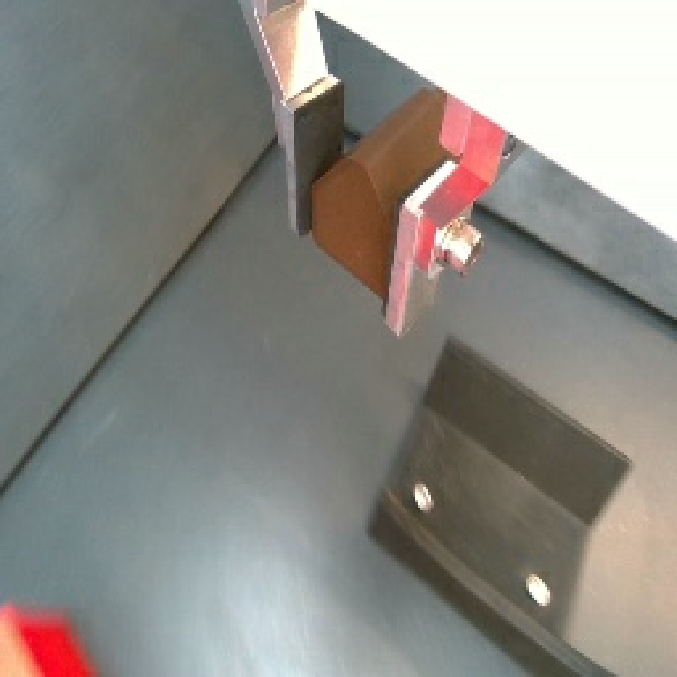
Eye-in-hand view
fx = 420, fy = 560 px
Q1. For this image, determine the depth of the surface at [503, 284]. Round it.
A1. 0.33 m

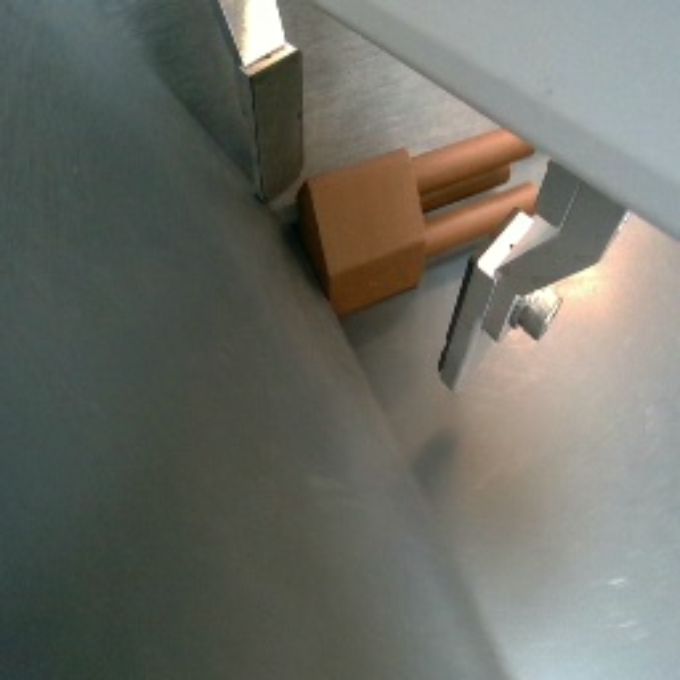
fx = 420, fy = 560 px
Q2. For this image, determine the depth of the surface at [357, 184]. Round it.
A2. 0.15 m

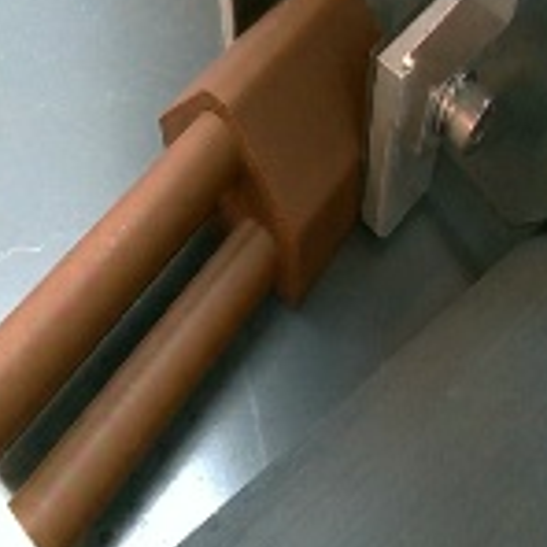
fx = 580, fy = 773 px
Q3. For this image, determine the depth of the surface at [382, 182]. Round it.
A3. 0.12 m

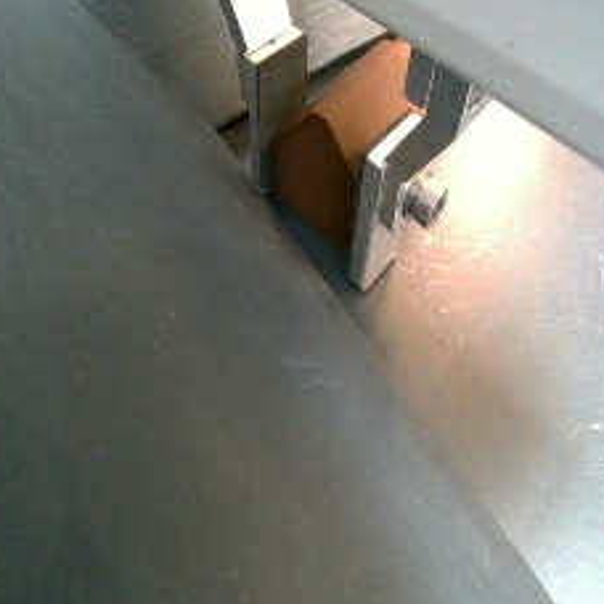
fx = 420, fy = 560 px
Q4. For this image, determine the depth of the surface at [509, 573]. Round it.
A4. 0.08 m

